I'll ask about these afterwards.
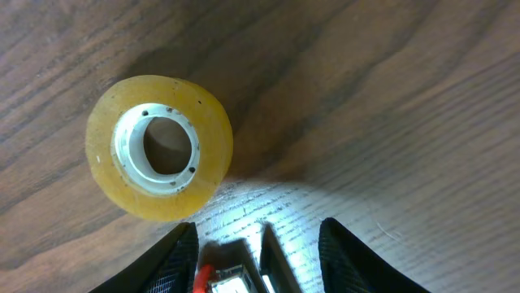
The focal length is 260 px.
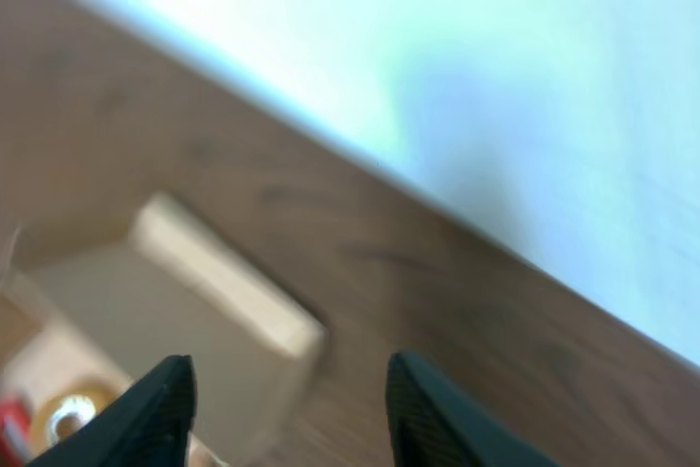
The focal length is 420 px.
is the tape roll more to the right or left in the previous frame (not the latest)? Left
